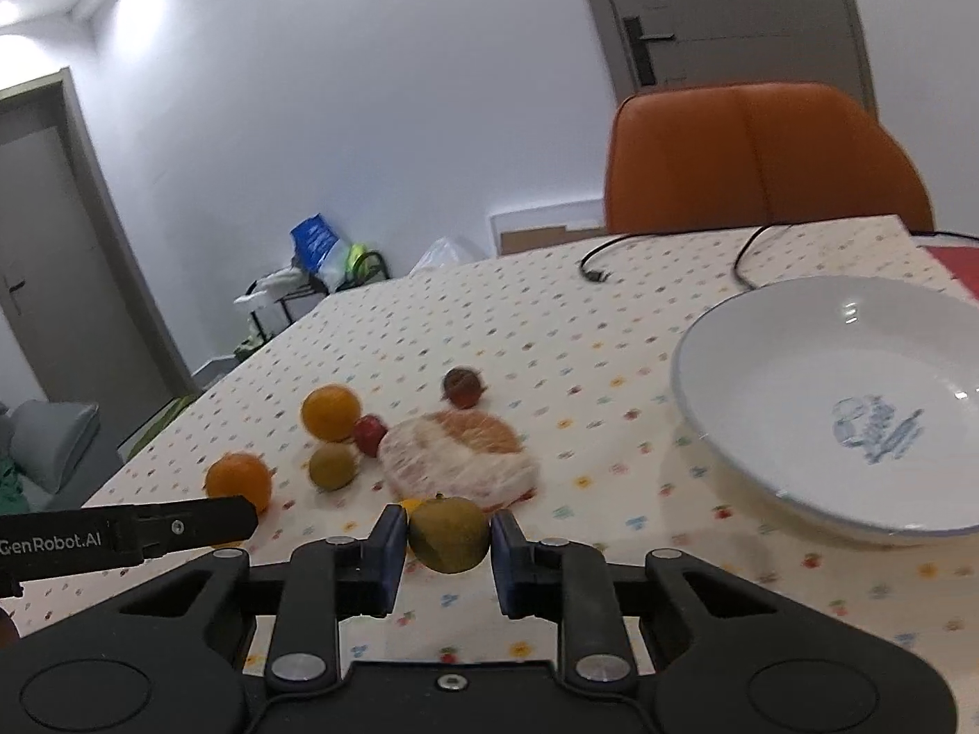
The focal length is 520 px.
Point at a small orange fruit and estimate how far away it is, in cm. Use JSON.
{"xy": [331, 410], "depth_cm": 32.1}
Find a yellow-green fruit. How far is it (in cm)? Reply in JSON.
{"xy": [446, 538], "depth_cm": 12.4}
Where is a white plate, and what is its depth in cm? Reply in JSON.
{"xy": [848, 394], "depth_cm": 21.2}
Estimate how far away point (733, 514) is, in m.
0.19
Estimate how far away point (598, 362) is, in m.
0.32
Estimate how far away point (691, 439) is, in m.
0.24
